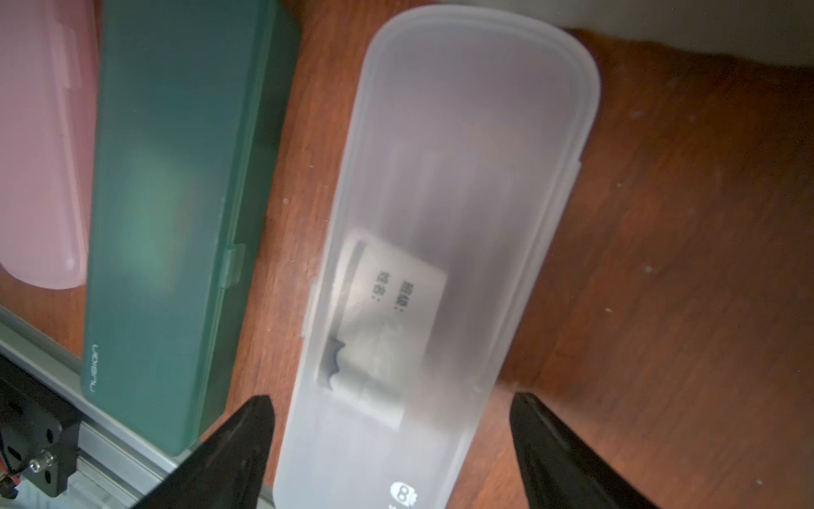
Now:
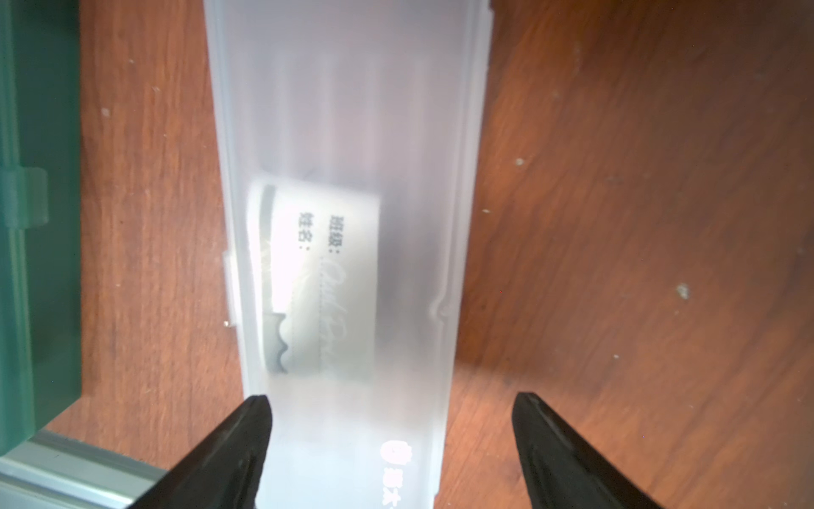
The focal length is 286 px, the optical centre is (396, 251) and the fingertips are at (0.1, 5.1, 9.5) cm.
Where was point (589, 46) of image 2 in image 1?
[733, 169]
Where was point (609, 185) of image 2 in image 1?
[753, 301]
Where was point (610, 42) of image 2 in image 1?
[756, 171]
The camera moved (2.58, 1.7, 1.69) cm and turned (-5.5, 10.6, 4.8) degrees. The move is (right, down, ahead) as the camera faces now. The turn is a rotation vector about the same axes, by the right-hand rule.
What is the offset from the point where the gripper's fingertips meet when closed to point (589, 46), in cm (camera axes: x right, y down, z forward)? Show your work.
In image 1: (733, 169)
Lens distortion: small, but non-square pixels can throw off triangulation
Depth ~ 8.5 cm
Right of the camera ~ 5.8 cm
Down from the camera ~ -5.7 cm
From the fingertips = (right, down, depth) - fingertips = (5.8, -5.7, 8.5) - (0.1, 5.1, 9.5) = (5.7, -10.8, -1.0) cm
Would closing now pinch that exact spot? no
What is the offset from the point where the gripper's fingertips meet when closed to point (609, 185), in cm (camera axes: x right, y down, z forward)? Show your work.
In image 1: (753, 301)
Lens distortion: small, but non-square pixels can throw off triangulation
Depth ~ 9.7 cm
Right of the camera ~ 7.3 cm
Down from the camera ~ -2.1 cm
From the fingertips = (right, down, depth) - fingertips = (7.3, -2.1, 9.7) - (0.1, 5.1, 9.5) = (7.2, -7.2, 0.2) cm
Would closing now pinch that exact spot? no
